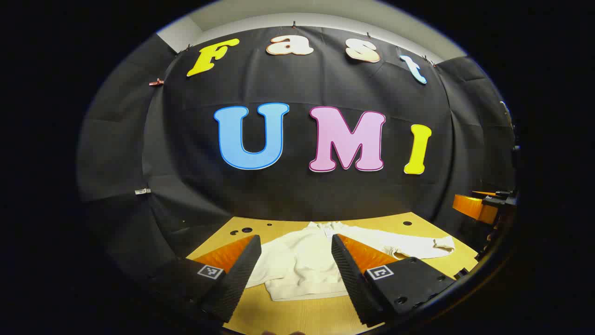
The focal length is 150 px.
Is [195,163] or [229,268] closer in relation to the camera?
[229,268]

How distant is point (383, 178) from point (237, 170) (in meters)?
0.692

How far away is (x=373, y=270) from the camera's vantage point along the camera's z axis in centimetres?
6.7

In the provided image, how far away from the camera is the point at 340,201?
0.684m

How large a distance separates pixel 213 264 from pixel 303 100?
645mm

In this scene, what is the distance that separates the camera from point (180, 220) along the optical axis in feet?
1.945

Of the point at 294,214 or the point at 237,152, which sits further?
the point at 294,214

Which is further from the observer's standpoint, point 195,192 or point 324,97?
point 195,192

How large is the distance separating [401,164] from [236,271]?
778 millimetres

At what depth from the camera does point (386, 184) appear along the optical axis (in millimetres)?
642

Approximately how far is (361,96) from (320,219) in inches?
27.90

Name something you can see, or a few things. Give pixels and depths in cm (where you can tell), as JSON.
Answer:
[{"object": "light wooden desk", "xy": [307, 311]}, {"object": "cream-white garment", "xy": [304, 263], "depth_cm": 40.2}]

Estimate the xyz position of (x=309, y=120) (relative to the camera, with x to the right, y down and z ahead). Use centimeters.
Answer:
(5.0, -23.8, 58.2)

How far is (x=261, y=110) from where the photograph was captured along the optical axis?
22.40 inches

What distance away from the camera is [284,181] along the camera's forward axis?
0.660 m

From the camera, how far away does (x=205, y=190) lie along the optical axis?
670mm

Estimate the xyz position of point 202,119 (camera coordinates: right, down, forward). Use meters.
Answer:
(-0.458, -0.283, 0.573)

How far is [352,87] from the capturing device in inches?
21.10
